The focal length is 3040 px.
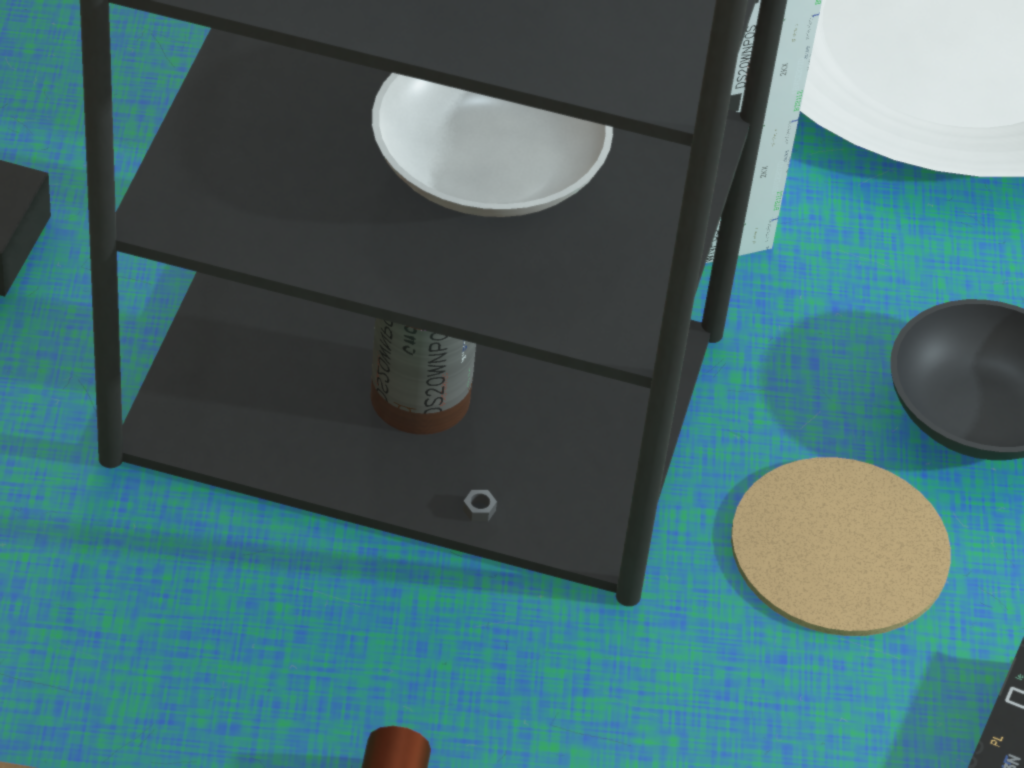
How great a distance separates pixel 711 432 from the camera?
1.410m

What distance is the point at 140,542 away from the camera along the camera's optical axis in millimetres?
1342

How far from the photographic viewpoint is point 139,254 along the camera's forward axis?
1.265 meters

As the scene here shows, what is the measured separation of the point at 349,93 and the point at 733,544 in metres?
0.264

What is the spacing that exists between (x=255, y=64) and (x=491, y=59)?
0.217m

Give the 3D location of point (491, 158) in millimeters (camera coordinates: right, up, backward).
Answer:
(-9, 97, -1305)

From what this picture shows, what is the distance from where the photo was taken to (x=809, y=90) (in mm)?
1545

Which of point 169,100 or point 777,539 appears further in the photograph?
point 169,100

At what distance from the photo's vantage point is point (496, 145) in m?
1.311

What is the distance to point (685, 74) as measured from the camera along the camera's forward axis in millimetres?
1152

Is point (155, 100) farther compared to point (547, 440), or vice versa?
point (155, 100)

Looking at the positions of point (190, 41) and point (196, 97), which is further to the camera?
point (190, 41)

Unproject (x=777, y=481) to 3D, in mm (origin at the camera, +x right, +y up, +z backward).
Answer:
(121, -45, -1388)

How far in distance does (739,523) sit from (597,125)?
198 mm

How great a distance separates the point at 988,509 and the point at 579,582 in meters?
0.196

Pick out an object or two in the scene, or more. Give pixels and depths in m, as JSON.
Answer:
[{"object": "coaster", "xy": [840, 546], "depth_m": 1.366}, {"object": "bowl", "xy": [965, 376], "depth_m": 1.439}]

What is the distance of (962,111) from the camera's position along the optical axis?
156.0 cm

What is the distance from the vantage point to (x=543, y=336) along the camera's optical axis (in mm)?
1245
